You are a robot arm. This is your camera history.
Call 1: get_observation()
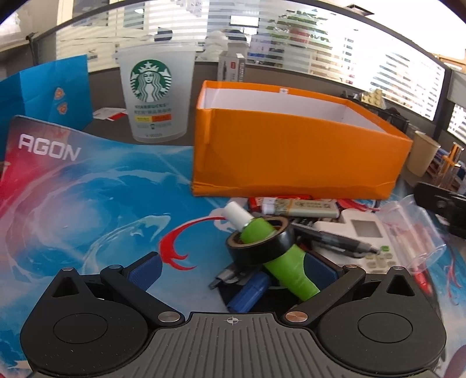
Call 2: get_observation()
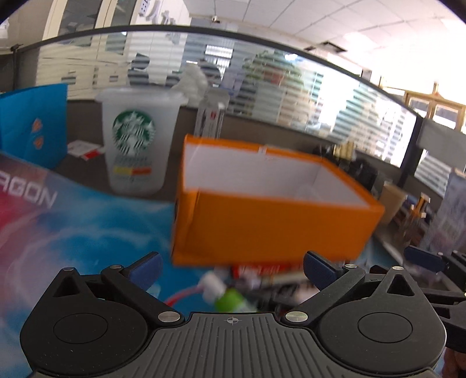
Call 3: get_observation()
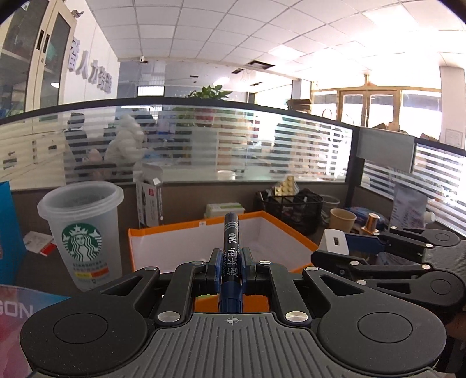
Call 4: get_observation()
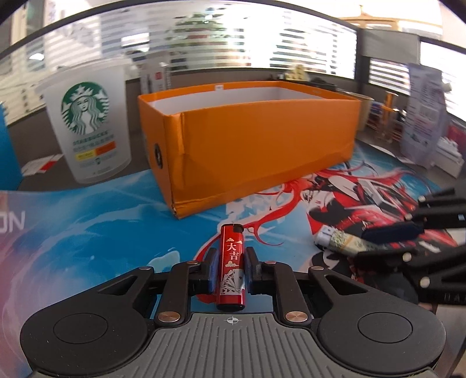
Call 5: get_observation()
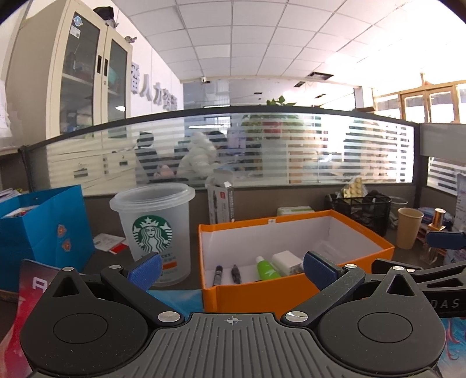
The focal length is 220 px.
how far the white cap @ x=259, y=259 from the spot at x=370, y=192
419 mm
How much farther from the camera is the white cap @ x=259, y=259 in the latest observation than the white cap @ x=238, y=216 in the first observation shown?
243 mm
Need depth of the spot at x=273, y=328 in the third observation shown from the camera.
54 mm
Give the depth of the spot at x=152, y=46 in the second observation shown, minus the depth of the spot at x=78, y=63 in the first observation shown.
90 mm
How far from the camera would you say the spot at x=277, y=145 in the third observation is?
612 mm
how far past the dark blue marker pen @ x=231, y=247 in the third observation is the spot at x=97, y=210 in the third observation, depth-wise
137 mm
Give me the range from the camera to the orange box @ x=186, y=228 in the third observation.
400 mm
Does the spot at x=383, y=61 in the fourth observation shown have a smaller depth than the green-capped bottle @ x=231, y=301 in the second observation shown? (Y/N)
N
